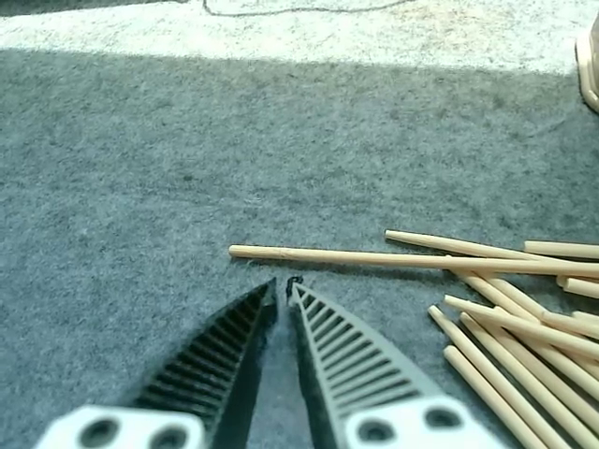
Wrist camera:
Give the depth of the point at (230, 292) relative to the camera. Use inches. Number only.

7.8

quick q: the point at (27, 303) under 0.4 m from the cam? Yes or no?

yes

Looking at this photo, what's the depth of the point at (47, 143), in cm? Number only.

26.8

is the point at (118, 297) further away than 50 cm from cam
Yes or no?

no

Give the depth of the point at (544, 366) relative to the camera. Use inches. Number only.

6.3

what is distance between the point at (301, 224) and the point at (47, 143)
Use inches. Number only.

7.0

